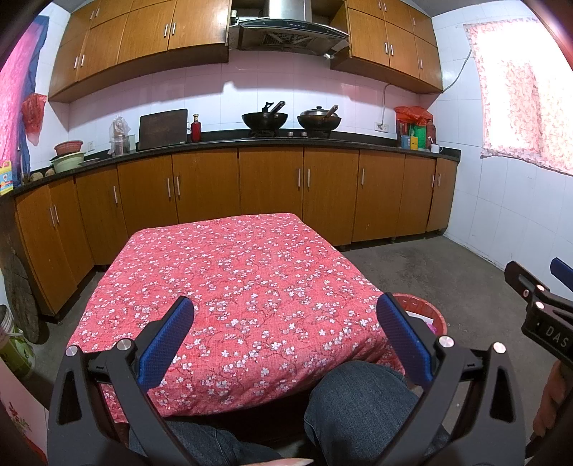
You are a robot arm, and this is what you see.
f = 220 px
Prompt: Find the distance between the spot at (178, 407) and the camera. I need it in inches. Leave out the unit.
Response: 7.4

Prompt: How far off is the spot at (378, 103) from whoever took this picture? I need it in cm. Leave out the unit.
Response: 176.1

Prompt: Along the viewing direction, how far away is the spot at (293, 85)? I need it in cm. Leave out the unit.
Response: 155.6

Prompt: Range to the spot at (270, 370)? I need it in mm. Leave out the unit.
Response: 233

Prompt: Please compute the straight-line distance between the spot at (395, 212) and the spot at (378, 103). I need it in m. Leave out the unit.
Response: 1.132

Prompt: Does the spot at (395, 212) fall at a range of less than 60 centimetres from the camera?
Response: no

